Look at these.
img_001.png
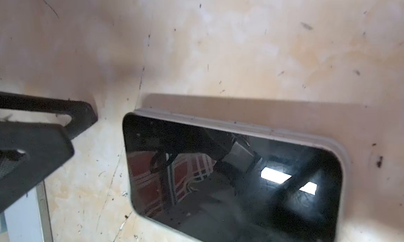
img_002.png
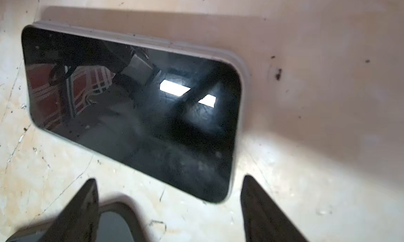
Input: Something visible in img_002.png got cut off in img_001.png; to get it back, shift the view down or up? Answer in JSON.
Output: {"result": "down"}
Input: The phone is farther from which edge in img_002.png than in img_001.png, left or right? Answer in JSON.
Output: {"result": "right"}
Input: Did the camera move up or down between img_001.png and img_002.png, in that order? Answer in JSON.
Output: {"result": "down"}
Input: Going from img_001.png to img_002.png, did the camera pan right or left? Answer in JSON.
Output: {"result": "right"}
